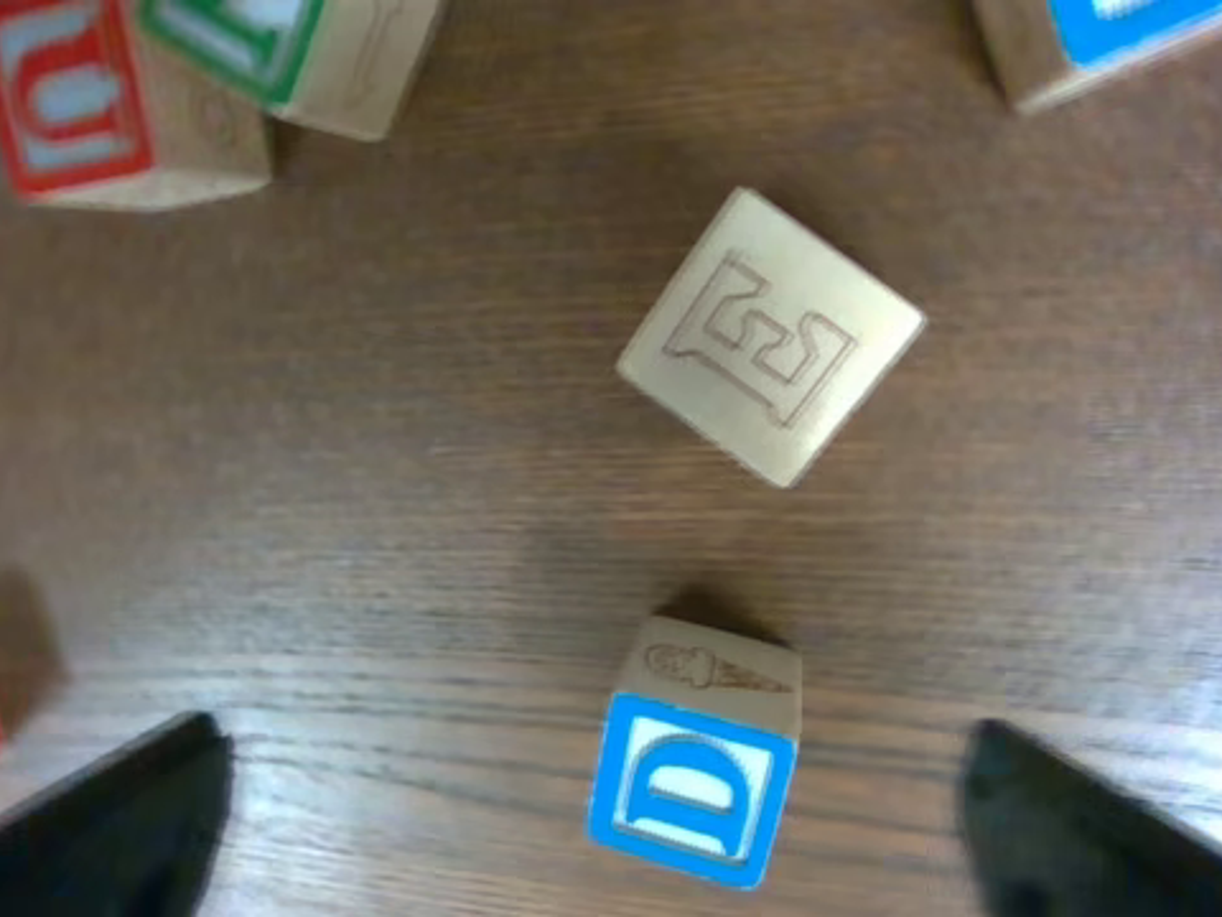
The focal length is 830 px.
the pale block located at <777, 332> breadth - 1.2 inches
viewer distance to the pale block located at <777, 332> - 4.4 inches
